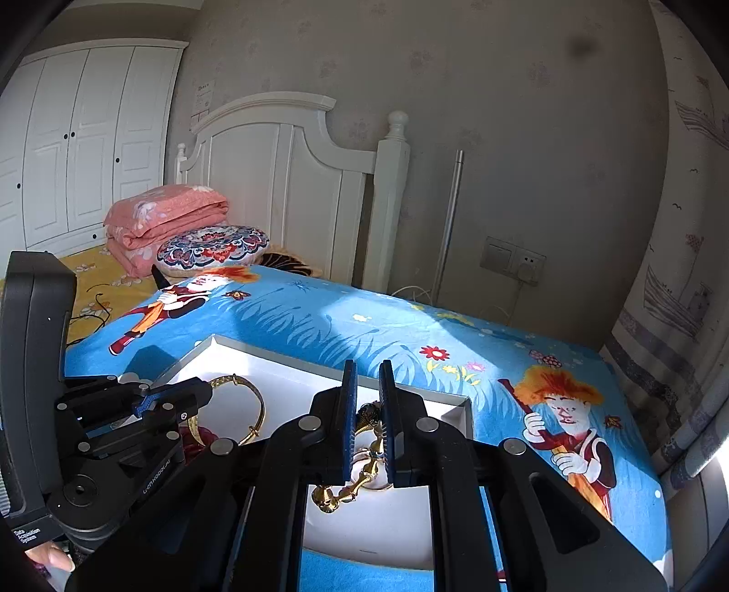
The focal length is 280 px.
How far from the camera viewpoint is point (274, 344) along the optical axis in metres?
0.346

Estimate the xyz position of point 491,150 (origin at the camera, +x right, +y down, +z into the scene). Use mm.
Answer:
(331, -402, 618)

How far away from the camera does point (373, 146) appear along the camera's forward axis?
78.5 centimetres

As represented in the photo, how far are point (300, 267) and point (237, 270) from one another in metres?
0.356

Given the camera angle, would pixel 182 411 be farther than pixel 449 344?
No

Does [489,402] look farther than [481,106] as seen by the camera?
No

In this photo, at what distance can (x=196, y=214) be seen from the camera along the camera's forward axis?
100.4cm

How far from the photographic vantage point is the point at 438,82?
61.2 centimetres

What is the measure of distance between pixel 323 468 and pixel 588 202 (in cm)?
79.8

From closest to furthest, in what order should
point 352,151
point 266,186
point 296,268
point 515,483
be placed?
point 515,483, point 352,151, point 296,268, point 266,186

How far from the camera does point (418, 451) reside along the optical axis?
2.86 inches

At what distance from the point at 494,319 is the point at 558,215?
0.351 meters

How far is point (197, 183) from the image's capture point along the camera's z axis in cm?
126.8

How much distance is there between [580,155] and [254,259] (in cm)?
95.9

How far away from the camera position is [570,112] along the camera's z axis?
0.460 meters

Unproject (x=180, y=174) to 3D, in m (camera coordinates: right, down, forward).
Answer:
(-1.193, -0.814, 1.377)

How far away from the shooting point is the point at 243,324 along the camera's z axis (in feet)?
1.233

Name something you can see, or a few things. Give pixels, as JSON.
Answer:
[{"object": "bangle", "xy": [255, 401]}]
